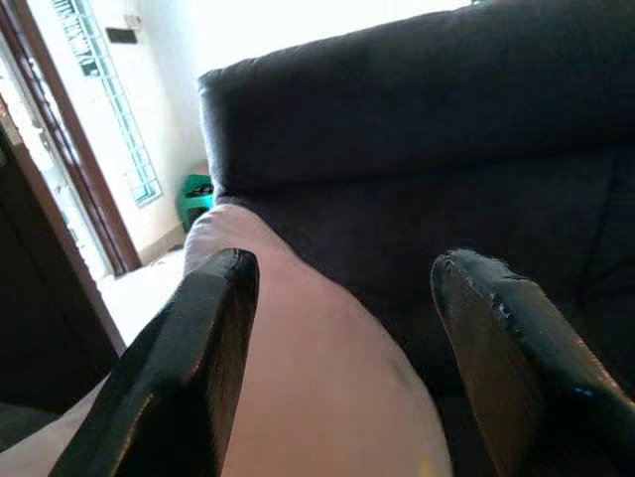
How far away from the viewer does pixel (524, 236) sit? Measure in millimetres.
~514 mm
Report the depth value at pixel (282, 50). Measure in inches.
~23.3 in
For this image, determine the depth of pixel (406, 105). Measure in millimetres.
~518 mm
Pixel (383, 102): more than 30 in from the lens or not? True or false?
false
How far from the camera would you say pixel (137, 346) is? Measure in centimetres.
~6.2 cm
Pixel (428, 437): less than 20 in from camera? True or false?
true
